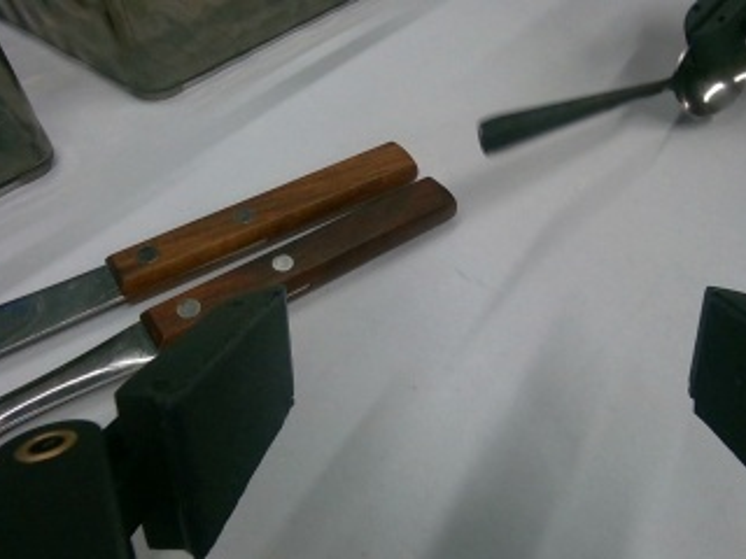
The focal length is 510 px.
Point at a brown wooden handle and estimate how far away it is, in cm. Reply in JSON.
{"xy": [159, 262], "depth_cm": 13.6}
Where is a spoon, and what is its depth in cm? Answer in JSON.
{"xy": [707, 82], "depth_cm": 22.4}
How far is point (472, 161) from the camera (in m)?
0.198
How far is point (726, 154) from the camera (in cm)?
23.2
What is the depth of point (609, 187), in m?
0.203
